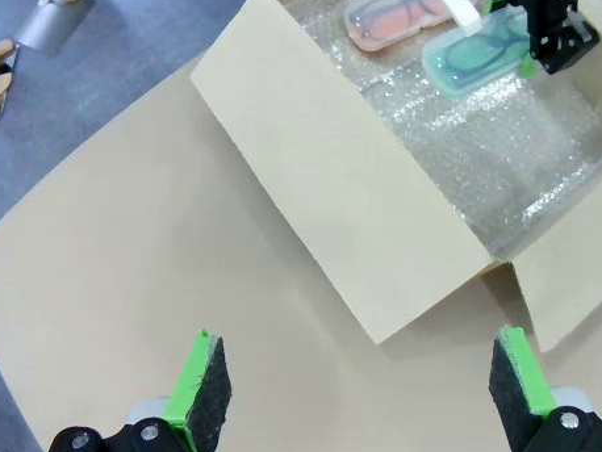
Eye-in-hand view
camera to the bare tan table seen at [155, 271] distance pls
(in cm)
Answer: 47.2 cm
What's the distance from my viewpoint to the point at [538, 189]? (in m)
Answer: 0.448 m
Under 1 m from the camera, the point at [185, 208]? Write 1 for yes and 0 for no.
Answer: 1
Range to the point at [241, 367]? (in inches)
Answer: 17.4 in
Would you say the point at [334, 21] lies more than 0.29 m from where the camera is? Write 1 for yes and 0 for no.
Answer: 1
